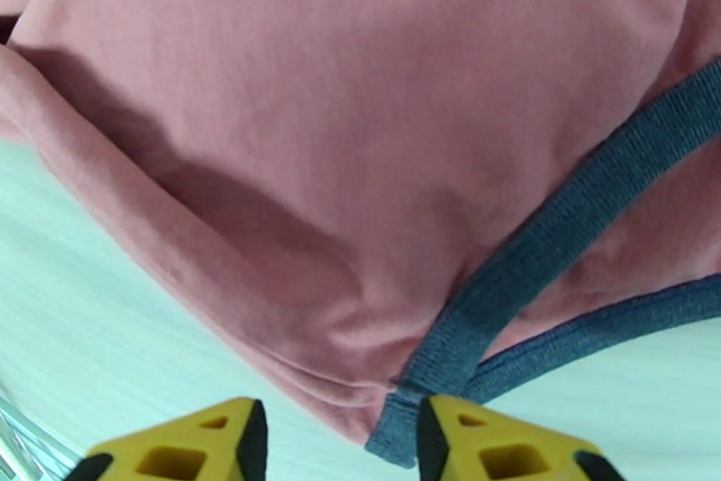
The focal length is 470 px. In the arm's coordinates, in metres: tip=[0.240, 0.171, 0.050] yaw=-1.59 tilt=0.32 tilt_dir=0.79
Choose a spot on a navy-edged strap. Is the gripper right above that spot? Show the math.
Navy-edged strap: at (666, 132)
Spot straight below the gripper: (391, 327)
Error right in the image ~ 0.069 m
Error up in the image ~ 0.058 m
Image right, in the arm's axes = (cos(yaw), sin(yaw)) = (cos(-1.59), sin(-1.59)) = (-0.019, -1.000)
Image up, in the arm's axes = (-sin(yaw), cos(yaw)) = (1.000, -0.019)
Move = error right * image right + error up * image up = 0.069 * (-0.019, -1.000) + 0.058 * (1.000, -0.019) = (0.057, -0.070) m
Target = tip + move = (0.240, 0.171) + (0.057, -0.070) = (0.297, 0.101) m
Distance to move = sqrt(0.057**2 + (-0.070)**2) = 0.090 m
Lined up (within 0.02 m)? 0.090 >= 0.02, so no
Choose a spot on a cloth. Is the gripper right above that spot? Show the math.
Cloth: at (310, 68)
Spot straight below the gripper: (391, 327)
Error right in the image ~ -0.021 m
Error up in the image ~ 0.070 m
Image right, in the arm's axes = (cos(yaw), sin(yaw)) = (cos(-1.59), sin(-1.59)) = (-0.019, -1.000)
Image up, in the arm's axes = (-sin(yaw), cos(yaw)) = (1.000, -0.019)
Move = error right * image right + error up * image up = -0.021 * (-0.019, -1.000) + 0.070 * (1.000, -0.019) = (0.070, 0.020) m
Target = tip + move = (0.240, 0.171) + (0.070, 0.020) = (0.310, 0.191) m
Distance to move = sqrt(0.070**2 + 0.020**2) = 0.073 m
Lined up (within 0.02 m)? 0.073 >= 0.02, so no
